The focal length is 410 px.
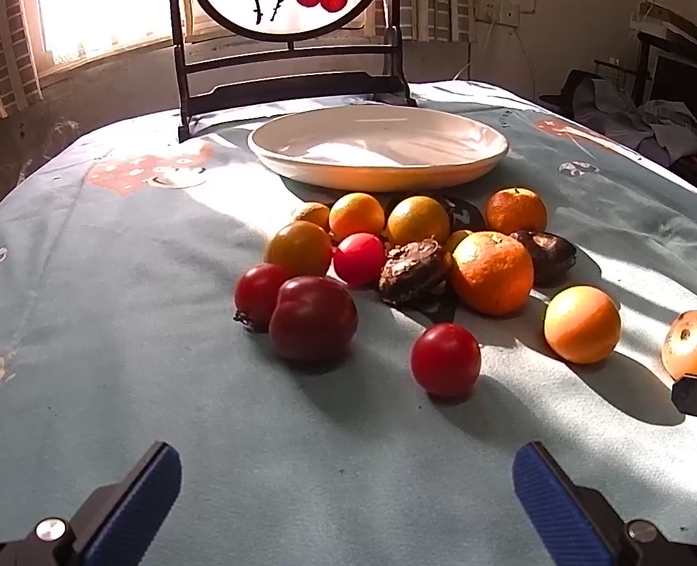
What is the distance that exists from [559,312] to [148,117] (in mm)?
788

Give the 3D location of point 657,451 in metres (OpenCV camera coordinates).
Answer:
(0.137, 0.070, 0.132)

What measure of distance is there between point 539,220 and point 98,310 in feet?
0.969

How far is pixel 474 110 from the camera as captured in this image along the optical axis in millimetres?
604

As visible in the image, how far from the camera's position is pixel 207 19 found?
98.4cm

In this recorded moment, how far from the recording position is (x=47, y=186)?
0.389 metres

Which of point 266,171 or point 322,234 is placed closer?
point 322,234

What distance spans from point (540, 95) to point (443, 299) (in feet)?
4.887

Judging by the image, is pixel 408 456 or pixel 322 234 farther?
pixel 322 234

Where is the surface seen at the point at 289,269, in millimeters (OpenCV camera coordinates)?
(-31, -8, 218)

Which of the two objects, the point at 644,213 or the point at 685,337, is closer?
the point at 685,337

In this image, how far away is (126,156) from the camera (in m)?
0.466

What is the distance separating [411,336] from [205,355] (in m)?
0.101

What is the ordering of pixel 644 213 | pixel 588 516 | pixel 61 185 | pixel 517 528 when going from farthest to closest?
pixel 61 185
pixel 644 213
pixel 517 528
pixel 588 516

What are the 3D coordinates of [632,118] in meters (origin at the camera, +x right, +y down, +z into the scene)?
(0.876, -0.542, 0.985)

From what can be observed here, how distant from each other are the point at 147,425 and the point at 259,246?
148mm

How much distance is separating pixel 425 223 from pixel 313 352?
0.361ft

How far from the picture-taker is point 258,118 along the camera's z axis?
59.5cm

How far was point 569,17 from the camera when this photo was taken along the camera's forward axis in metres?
1.174

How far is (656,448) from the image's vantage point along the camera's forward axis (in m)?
0.133

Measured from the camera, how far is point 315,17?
54.1cm

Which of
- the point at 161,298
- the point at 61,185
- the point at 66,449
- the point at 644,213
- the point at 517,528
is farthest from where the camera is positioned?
the point at 61,185

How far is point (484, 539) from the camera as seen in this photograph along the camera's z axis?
11.2 centimetres
